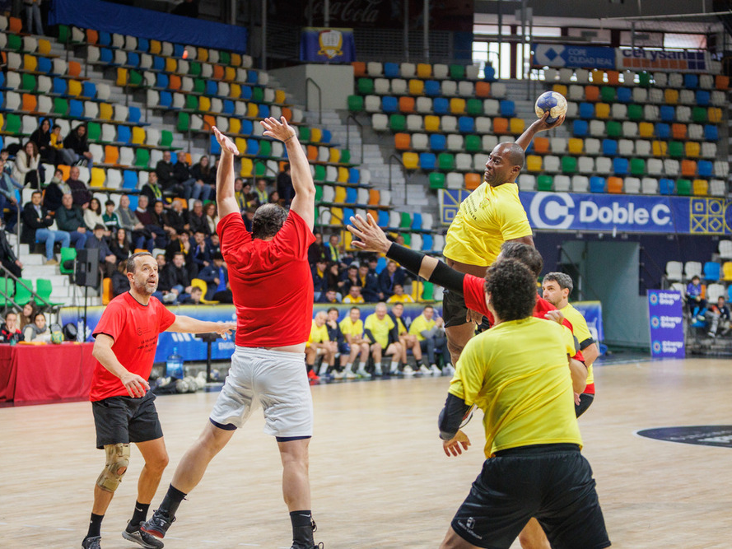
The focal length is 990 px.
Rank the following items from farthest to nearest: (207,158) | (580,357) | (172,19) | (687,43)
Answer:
(687,43), (172,19), (207,158), (580,357)

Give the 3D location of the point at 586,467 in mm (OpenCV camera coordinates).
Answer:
(822, 721, 3705)

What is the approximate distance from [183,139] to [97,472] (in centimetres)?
1612

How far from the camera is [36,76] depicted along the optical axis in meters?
21.1

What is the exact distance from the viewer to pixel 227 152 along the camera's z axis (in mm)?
5602

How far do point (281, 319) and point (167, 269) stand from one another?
12119 mm

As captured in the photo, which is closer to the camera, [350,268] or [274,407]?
[274,407]

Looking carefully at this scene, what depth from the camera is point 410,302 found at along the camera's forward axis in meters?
19.5

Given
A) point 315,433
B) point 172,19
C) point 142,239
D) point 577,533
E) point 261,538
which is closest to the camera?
point 577,533

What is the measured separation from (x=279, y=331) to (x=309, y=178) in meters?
0.84

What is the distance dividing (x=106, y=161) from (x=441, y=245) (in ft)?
26.2

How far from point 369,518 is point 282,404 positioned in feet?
5.15

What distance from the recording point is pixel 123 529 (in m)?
6.15

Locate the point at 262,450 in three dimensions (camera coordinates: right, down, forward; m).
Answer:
(-0.99, 1.68, 9.48)

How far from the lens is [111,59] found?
76.1 feet

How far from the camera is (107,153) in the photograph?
2033 cm

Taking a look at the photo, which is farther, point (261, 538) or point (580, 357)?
point (261, 538)

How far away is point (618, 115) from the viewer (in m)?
27.5

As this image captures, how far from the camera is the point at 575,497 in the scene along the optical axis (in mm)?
3625

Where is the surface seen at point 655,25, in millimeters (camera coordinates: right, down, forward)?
(9628, -8285, 33121)

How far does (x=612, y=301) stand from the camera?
2597cm

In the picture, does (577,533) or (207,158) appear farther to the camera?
(207,158)

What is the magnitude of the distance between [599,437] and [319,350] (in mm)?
7882
